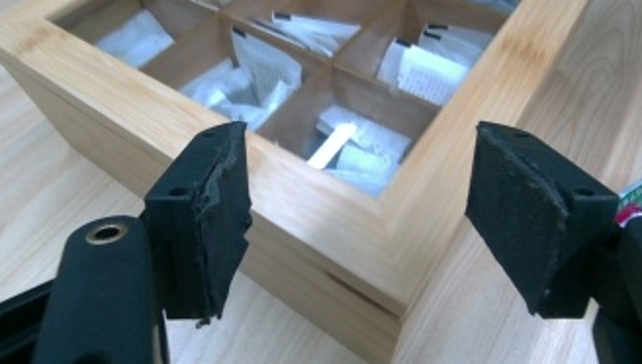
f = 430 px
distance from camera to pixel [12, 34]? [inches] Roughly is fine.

Estimated at 8 inches.

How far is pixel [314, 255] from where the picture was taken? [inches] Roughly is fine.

Around 5 inches.

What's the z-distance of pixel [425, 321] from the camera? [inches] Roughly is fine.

Close to 8 inches.

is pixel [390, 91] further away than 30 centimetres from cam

no

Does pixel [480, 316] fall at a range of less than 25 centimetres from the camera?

yes

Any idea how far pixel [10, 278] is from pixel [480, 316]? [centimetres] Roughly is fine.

I get 23 centimetres.

